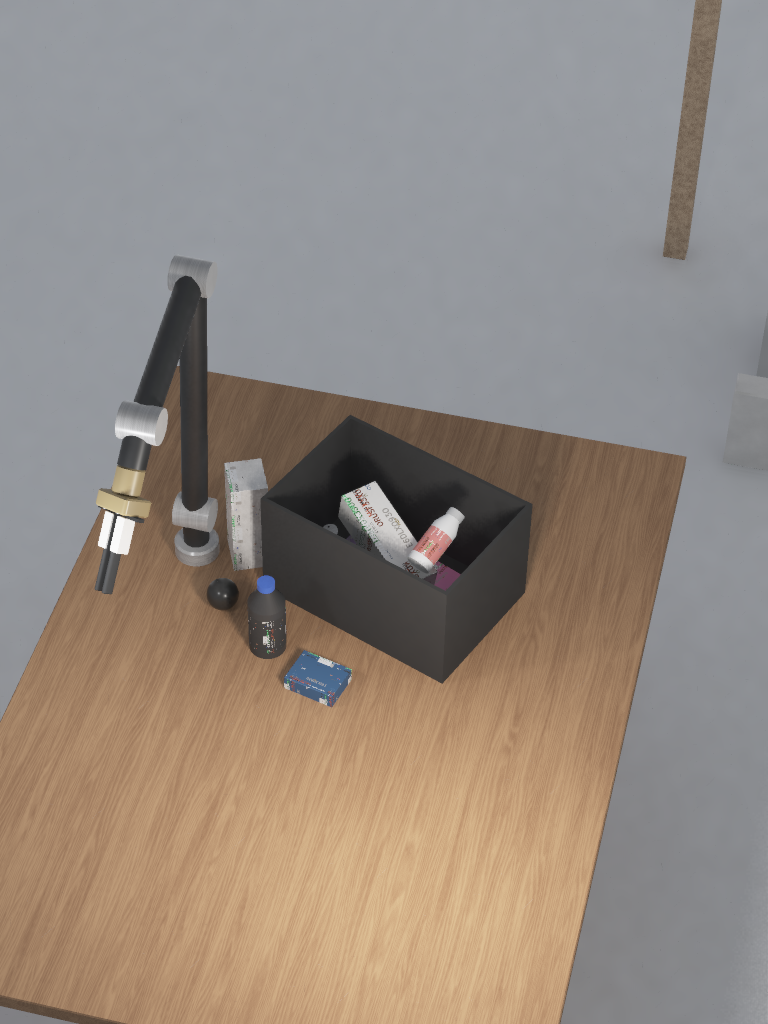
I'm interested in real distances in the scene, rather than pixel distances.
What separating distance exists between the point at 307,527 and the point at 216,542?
0.28 metres

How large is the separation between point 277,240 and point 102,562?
236.9 centimetres

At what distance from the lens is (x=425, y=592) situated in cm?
378.0

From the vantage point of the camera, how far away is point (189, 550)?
4070 mm

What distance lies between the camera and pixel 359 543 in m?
3.96

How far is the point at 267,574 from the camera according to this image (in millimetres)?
4024

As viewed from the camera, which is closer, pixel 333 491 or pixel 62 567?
pixel 333 491

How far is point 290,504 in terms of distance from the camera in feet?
13.09

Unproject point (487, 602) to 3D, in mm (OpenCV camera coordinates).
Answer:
(176, 154, 3922)

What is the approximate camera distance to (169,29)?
21.300 feet

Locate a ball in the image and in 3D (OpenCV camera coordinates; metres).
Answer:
(222,594), at (-0.278, 0.142, 3.978)

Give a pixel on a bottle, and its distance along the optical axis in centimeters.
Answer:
(267, 620), 387.0 centimeters

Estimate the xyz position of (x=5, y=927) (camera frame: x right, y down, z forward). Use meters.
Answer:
(-0.582, 0.638, 3.545)

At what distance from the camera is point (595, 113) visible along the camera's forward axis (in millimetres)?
6238

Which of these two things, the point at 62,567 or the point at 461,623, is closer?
the point at 461,623

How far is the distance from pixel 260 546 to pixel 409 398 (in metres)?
1.43

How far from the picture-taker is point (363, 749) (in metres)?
3.80

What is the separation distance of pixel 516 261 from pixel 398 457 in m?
1.86

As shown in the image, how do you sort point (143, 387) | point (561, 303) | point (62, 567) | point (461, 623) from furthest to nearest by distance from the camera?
1. point (561, 303)
2. point (62, 567)
3. point (461, 623)
4. point (143, 387)
